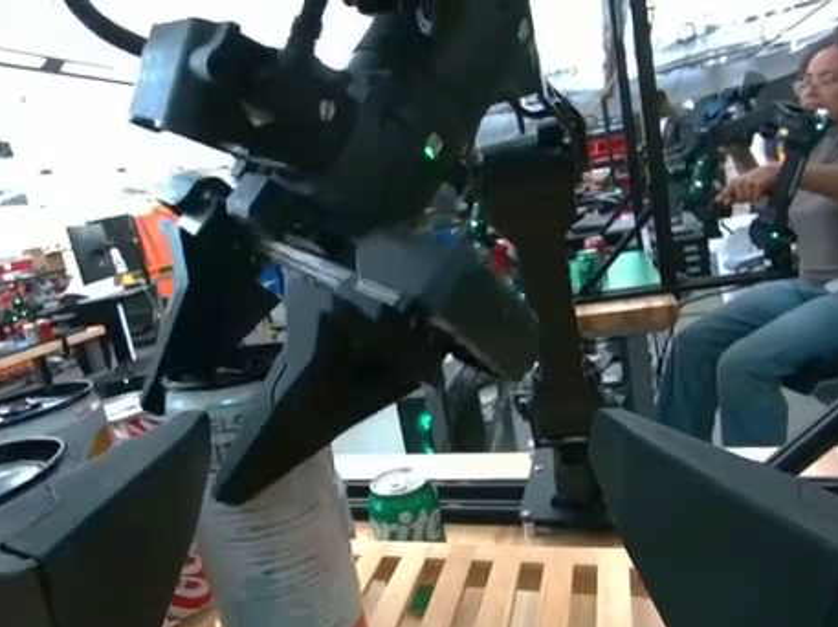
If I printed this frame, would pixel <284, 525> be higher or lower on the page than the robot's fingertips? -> Lower.
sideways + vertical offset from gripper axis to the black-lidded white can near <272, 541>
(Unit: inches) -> Left: 1.5 inches / down: 3.1 inches.
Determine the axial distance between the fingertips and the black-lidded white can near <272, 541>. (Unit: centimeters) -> 6.7 centimeters.
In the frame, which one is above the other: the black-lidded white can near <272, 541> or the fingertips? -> The fingertips.
